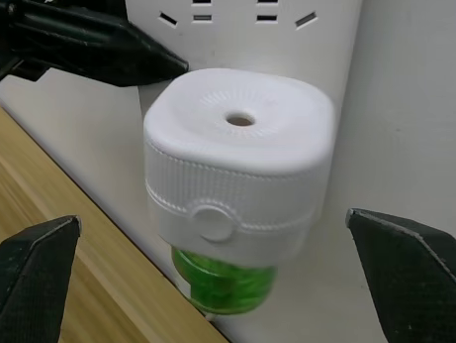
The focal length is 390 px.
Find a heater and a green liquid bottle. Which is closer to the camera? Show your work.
Heater: at (236, 171), depth: about 10.3 cm
Green liquid bottle: at (223, 283), depth: about 14.5 cm
Compare the depths: 10.3 < 14.5
Closer to the camera: heater
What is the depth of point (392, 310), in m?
0.08
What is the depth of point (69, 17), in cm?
15.1
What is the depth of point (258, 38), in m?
0.15
